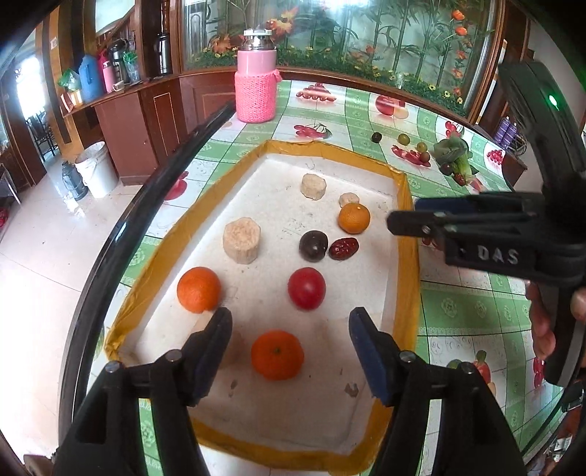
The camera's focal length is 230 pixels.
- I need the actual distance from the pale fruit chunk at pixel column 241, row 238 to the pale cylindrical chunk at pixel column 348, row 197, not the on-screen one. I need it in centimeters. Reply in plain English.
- The segment joining the pale fruit chunk at pixel column 241, row 238 and the pale cylindrical chunk at pixel column 348, row 197 has a length of 13.2 cm.
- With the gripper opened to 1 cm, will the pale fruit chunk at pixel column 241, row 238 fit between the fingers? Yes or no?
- no
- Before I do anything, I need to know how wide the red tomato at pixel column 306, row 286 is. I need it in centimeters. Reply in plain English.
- To fit around the red tomato at pixel column 306, row 286, the fingers should spread 2.9 cm.
